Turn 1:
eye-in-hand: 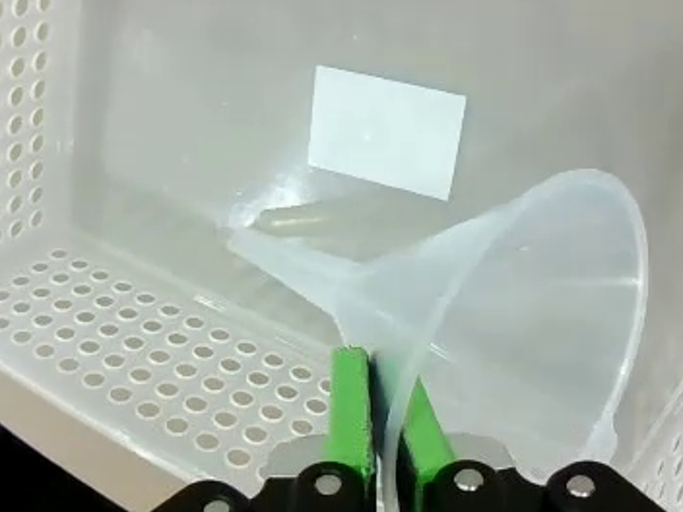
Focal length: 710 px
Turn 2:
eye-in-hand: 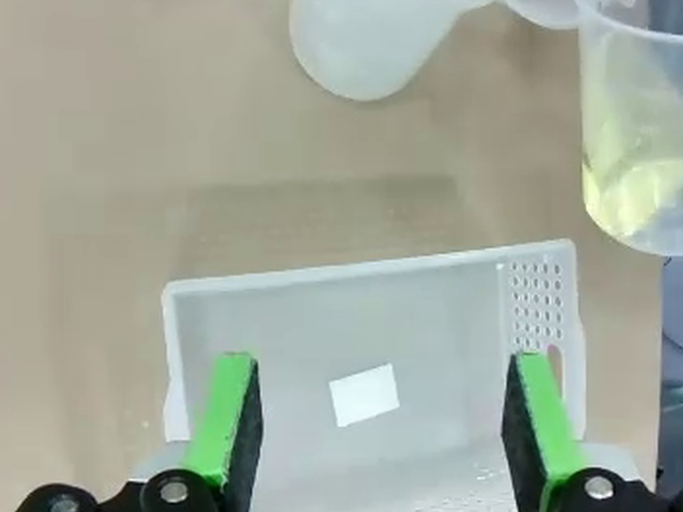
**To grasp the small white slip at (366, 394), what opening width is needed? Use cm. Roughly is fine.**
5 centimeters

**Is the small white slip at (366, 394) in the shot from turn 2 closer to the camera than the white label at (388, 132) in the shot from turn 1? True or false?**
false

